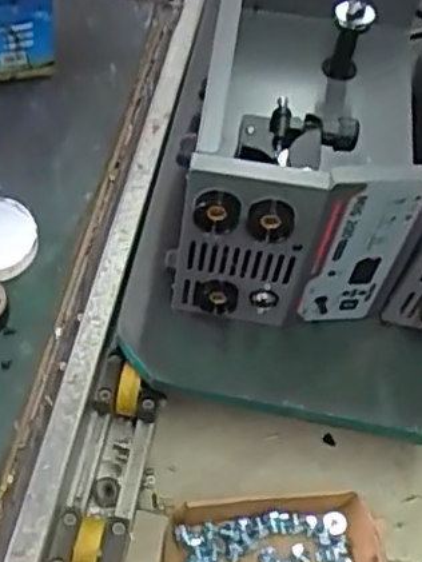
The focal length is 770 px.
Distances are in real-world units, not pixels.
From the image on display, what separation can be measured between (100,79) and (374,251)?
1.217 ft

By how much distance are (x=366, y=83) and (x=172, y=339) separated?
0.881ft

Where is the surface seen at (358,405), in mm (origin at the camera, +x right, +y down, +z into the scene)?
(113, 97, 603)

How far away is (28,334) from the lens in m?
0.603

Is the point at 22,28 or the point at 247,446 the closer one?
the point at 247,446

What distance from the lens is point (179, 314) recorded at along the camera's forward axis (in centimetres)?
62.8

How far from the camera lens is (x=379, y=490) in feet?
2.092

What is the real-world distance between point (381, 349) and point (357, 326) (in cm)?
2.6

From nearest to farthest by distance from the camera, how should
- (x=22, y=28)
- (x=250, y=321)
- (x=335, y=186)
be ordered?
1. (x=335, y=186)
2. (x=250, y=321)
3. (x=22, y=28)

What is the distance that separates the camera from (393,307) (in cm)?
62.7

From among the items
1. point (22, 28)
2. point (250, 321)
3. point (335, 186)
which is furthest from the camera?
point (22, 28)

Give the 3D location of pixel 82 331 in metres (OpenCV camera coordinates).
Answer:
(-0.103, 0.041, 0.609)

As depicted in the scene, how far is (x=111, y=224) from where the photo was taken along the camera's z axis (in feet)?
2.248

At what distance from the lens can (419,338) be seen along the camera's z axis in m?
0.639

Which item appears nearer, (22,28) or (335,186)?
(335,186)

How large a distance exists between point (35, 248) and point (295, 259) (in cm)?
21.8

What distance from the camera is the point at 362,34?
67.4 cm

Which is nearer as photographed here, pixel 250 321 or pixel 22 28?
pixel 250 321

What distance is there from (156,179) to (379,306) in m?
0.226

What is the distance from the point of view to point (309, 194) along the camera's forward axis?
0.518m

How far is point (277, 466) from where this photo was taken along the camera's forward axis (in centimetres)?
64.1

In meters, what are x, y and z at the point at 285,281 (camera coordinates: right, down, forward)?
(0.054, 0.001, 0.585)

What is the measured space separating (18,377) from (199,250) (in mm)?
169
